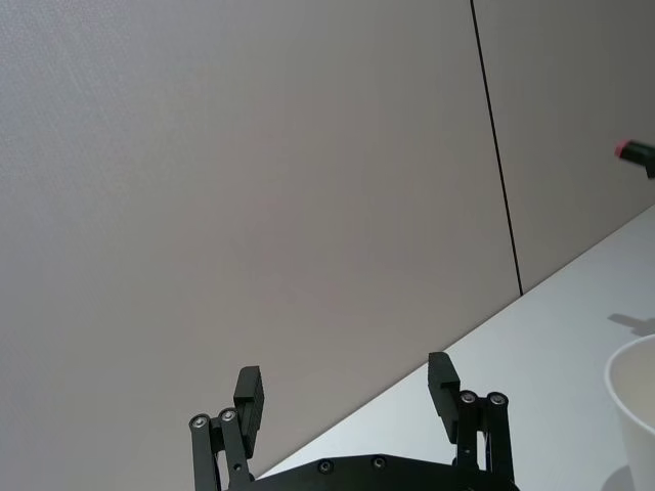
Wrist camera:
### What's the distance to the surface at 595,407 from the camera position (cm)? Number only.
34.7

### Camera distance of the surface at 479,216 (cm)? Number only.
48.7

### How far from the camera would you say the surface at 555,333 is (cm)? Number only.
43.4

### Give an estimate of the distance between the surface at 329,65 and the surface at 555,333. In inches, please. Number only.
14.3

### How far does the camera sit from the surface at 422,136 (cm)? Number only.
42.8

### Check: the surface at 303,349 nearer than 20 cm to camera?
No

